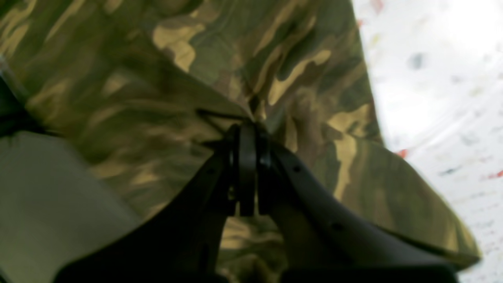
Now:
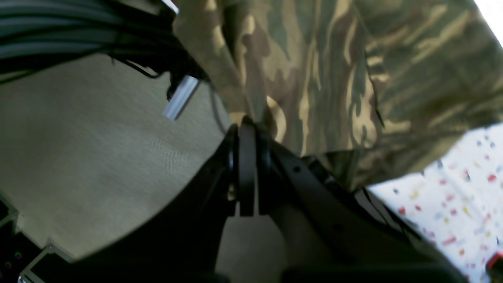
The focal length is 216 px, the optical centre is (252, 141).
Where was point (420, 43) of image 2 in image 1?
hidden
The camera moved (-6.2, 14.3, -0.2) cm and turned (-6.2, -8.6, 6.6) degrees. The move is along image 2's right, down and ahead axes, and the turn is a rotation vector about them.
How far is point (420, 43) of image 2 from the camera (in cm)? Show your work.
Same point in image 1: hidden, so can't triangulate
Depth by eye ≈ 23.1 cm
